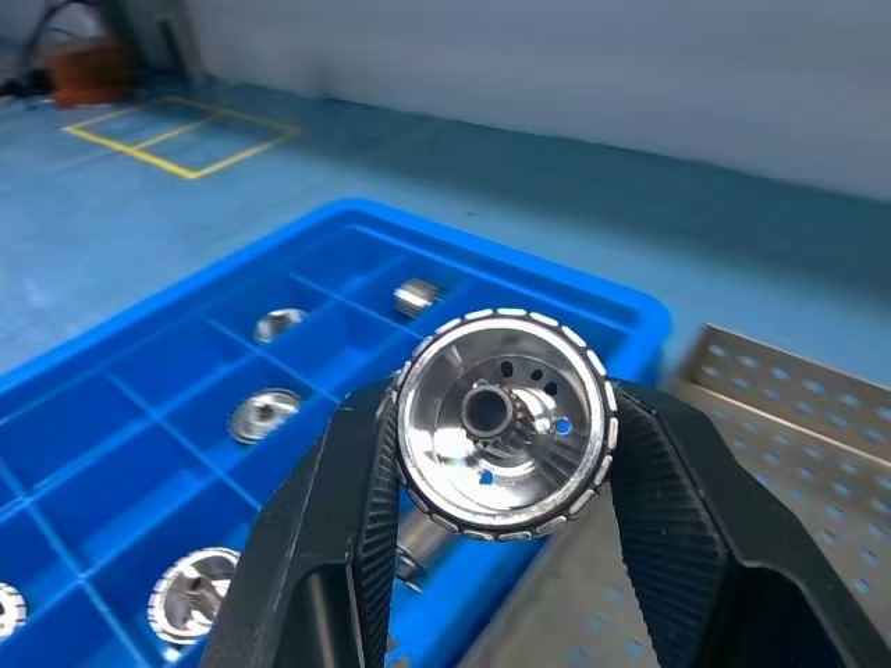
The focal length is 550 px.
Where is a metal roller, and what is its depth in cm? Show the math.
Pixel: (506, 400)
Endpoints: (501, 309), (512, 539)
Size in pixels = √((512 - 501)² + (539 - 309)²) = 230 px
True size ≈ 3.7 cm
Distance from the camera = focal length · true size / size in pixels = 550 · 3.7 / 230 = 8.8 cm
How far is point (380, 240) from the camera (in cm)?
34.4
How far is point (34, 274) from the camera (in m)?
0.465
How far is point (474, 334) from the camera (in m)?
0.093
